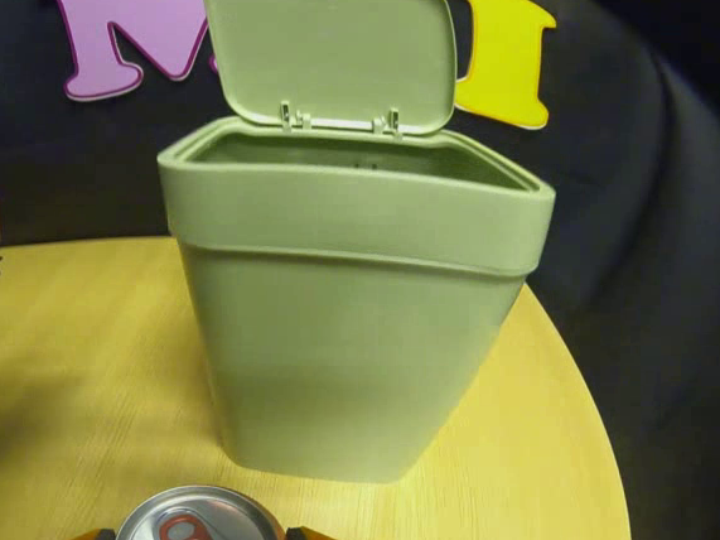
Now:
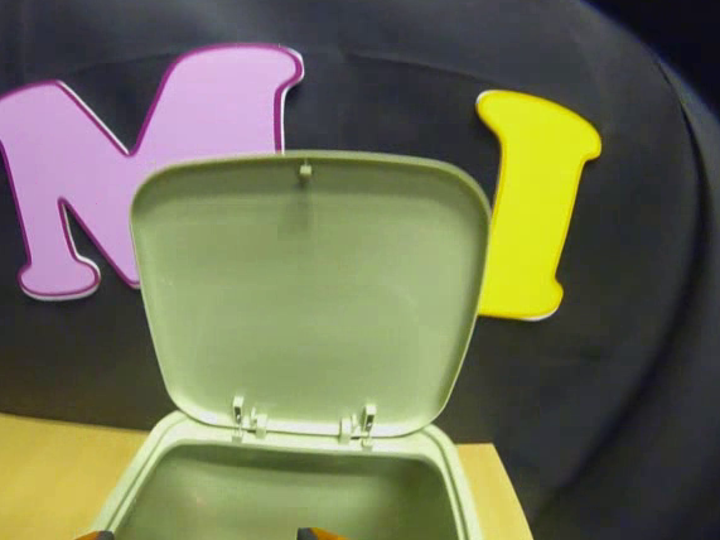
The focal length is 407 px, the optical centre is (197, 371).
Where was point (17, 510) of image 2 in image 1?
[50, 312]
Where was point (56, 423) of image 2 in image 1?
[84, 245]
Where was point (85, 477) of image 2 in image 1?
[118, 277]
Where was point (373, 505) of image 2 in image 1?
hidden
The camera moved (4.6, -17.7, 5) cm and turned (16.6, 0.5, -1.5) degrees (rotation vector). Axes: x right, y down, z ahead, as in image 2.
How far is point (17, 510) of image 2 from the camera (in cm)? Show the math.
In image 1: (50, 312)
Lens distortion: too large to triangulate
Depth by eye ≈ 54.3 cm
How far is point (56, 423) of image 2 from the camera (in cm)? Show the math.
In image 1: (84, 245)
Lens distortion: too large to triangulate
Depth by eye ≈ 74.4 cm
